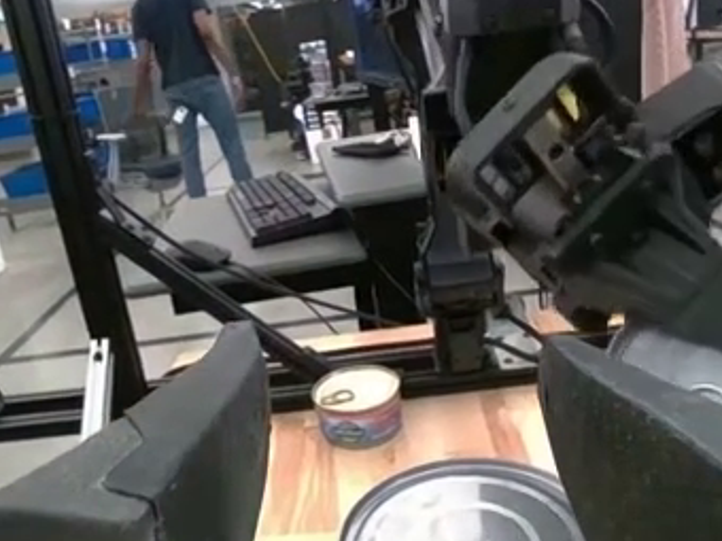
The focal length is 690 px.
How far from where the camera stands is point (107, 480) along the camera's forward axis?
6.2 cm

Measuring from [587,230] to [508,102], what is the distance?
5.8 centimetres

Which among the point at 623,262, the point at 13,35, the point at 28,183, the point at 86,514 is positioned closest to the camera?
the point at 86,514

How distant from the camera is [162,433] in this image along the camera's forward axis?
0.071 m

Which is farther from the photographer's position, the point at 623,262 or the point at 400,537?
the point at 623,262

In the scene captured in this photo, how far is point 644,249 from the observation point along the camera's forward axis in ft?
0.851

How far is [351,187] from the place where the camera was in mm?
1063

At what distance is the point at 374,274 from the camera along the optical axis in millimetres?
1030

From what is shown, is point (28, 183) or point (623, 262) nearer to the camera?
point (623, 262)

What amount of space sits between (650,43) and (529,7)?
3562 millimetres

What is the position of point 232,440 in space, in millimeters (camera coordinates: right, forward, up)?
(-16, 85, -21)

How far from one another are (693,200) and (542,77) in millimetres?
74

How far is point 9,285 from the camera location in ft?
13.514

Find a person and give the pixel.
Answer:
(177, 37)

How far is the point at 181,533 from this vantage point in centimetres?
6.8

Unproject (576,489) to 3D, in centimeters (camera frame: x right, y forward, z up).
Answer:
(2.9, 9.4, -2.9)

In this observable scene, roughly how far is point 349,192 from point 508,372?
418 millimetres

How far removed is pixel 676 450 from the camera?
7.1cm
